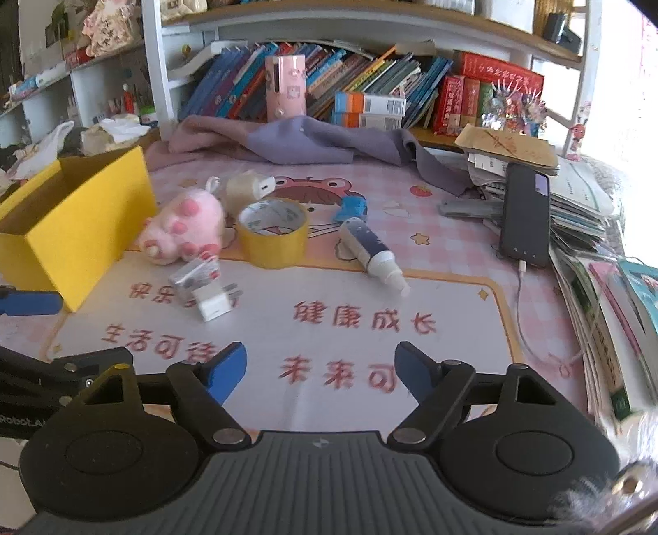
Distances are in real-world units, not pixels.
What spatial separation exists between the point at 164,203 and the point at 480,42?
0.839 meters

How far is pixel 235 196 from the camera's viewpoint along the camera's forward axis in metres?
0.385

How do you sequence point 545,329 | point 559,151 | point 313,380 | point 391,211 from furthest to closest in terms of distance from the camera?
point 559,151, point 391,211, point 545,329, point 313,380

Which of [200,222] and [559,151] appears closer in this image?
[200,222]

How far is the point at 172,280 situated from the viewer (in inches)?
10.96

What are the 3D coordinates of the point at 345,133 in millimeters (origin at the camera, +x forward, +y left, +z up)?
(520, -48, 258)

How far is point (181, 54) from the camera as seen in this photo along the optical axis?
595 millimetres

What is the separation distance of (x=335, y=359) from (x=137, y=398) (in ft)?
0.671

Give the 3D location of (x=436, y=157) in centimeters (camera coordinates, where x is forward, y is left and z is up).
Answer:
(54.0, -22.9, 22.9)

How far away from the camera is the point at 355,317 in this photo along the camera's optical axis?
28.7 cm

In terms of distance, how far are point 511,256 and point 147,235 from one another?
0.443 metres

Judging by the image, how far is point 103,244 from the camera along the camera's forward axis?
31.8 centimetres

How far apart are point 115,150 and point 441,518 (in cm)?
49.7

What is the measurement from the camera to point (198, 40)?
64.4 cm

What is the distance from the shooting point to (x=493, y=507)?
33 mm

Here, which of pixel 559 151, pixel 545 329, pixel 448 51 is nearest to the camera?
pixel 545 329

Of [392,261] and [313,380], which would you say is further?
[392,261]

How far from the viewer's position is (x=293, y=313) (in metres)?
0.290

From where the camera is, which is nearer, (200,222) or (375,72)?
(200,222)

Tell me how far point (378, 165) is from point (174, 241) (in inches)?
15.39

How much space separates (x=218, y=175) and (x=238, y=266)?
0.259 m

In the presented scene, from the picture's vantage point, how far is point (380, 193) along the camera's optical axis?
46.3 centimetres

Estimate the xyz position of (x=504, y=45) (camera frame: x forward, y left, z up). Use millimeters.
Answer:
(452, -422, 523)
